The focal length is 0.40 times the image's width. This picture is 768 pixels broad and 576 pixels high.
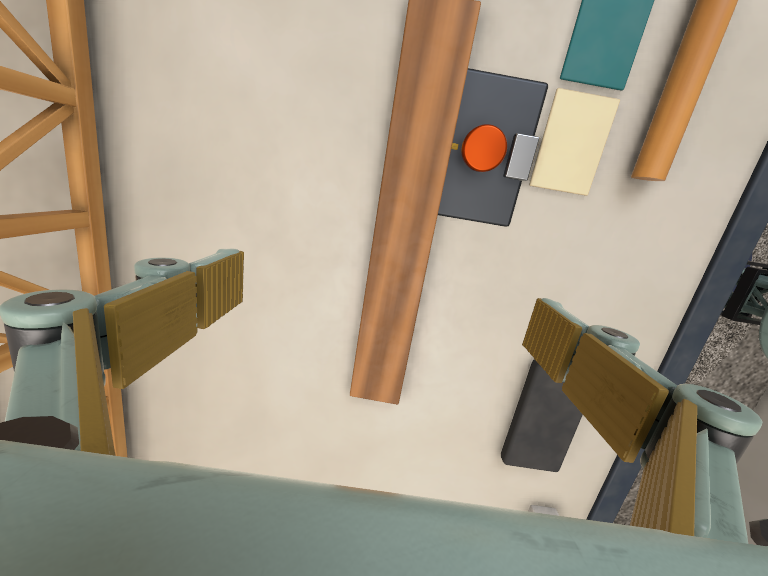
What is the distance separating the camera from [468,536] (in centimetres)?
2.7

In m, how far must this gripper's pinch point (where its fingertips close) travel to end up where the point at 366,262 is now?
0.33

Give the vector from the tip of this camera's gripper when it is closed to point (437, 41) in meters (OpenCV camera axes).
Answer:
(0.066, -0.322, 0.216)

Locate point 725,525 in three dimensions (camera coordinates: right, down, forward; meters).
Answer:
(0.075, 0.052, 0.072)

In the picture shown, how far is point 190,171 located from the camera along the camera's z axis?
0.49 m

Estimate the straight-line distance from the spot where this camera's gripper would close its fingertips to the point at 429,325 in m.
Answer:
0.37

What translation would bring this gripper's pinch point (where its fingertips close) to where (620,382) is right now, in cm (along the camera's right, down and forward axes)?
(8.8, 3.0, -7.5)

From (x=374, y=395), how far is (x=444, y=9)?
22.55 inches

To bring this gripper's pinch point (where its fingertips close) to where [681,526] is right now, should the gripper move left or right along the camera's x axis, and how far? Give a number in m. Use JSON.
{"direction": "right", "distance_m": 0.052}

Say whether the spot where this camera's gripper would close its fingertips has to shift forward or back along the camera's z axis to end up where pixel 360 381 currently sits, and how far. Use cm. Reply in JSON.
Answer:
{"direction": "forward", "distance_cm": 37.2}

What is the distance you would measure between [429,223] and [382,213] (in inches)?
2.81

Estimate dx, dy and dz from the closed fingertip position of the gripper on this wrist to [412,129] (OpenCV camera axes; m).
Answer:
(0.037, -0.225, 0.248)

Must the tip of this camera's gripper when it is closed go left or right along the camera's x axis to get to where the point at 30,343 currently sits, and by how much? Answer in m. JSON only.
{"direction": "left", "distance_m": 0.104}

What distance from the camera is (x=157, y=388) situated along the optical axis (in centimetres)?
60.6

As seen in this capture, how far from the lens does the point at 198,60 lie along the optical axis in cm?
44.5

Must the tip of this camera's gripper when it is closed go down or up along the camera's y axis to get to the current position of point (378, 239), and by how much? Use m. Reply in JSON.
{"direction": "up", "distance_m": 0.081}

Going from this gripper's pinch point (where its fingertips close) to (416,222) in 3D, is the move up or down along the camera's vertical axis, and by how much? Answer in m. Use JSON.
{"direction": "up", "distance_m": 0.104}

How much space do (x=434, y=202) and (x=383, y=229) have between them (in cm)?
8.4

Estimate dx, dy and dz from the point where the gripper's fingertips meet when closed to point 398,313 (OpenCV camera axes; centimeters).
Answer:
(2.1, 3.5, 32.9)

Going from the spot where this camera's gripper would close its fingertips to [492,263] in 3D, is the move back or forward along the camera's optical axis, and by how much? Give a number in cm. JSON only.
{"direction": "forward", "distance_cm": 32.3}
